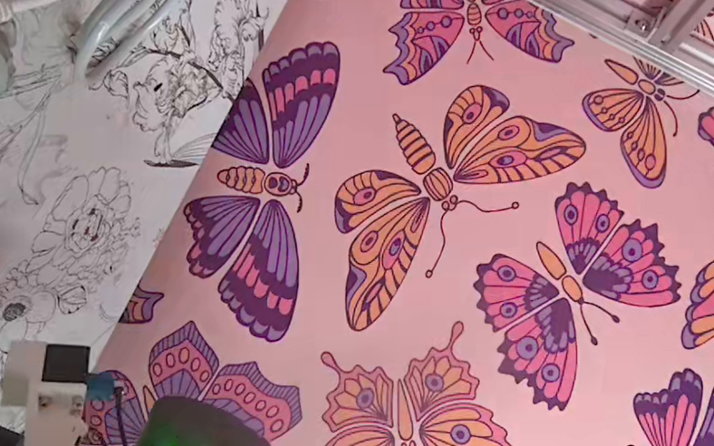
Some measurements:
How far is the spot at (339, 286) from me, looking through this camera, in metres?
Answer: 0.691
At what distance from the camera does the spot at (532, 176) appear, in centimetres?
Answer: 68.4
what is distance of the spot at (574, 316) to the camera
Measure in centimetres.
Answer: 65.2
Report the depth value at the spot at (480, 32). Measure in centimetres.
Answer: 72.1
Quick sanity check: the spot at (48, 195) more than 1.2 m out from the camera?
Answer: No
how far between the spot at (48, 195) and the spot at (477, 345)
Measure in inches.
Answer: 16.7
